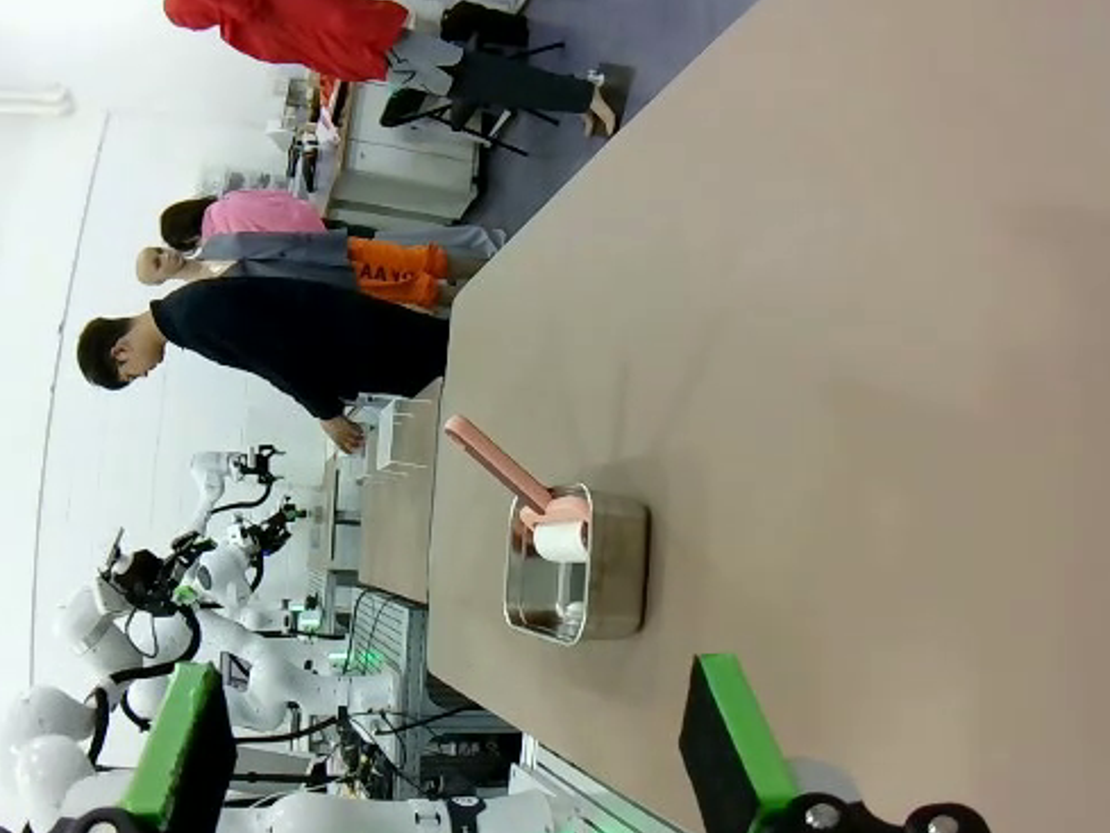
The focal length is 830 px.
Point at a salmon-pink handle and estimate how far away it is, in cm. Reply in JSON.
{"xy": [498, 464], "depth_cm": 68.1}
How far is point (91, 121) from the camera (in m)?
4.852
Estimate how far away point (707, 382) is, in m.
0.573
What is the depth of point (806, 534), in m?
0.452
